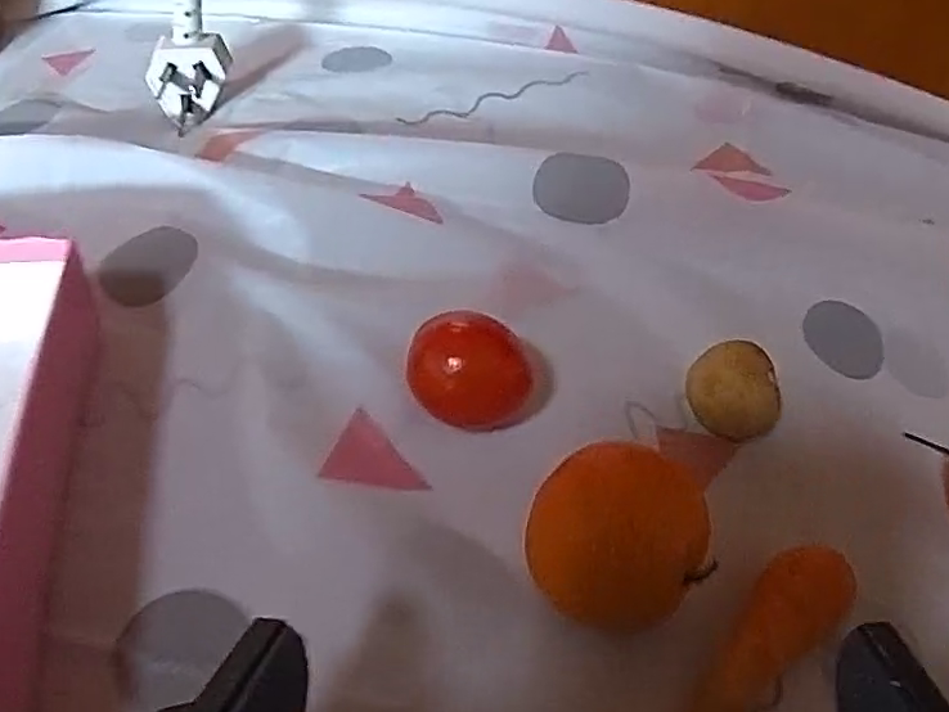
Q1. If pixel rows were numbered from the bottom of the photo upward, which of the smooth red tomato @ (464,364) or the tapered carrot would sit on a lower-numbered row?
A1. the tapered carrot

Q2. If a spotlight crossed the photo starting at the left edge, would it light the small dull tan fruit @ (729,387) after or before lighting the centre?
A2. after

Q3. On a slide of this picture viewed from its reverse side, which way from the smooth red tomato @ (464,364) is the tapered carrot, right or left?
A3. left

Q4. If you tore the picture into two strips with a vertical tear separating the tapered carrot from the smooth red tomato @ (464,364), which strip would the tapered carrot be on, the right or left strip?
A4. right

